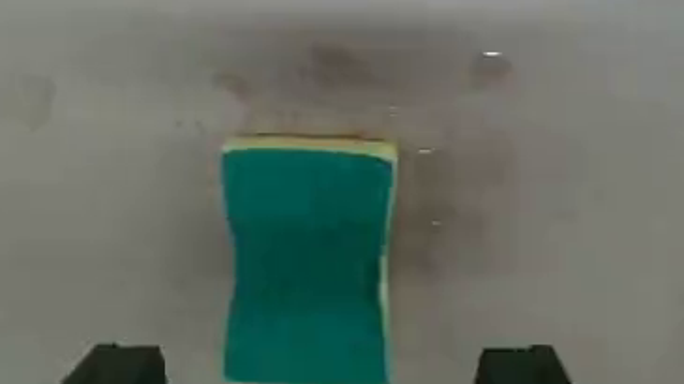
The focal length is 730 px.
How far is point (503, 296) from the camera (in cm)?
32.6
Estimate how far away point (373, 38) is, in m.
0.296
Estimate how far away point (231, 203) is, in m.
0.287
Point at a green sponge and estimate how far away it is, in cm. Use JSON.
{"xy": [306, 197], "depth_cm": 28.4}
